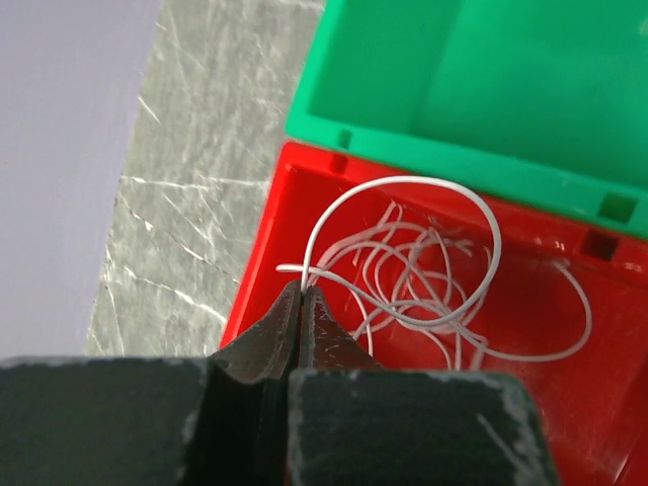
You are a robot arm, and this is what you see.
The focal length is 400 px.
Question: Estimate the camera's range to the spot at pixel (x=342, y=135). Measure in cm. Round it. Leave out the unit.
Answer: 15

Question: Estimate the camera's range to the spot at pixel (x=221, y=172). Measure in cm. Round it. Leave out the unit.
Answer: 33

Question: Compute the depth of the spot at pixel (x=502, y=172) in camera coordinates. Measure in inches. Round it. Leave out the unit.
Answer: 4

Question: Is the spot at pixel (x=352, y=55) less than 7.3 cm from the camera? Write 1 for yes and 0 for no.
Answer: 0

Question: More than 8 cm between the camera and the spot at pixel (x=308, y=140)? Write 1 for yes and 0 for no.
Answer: 1

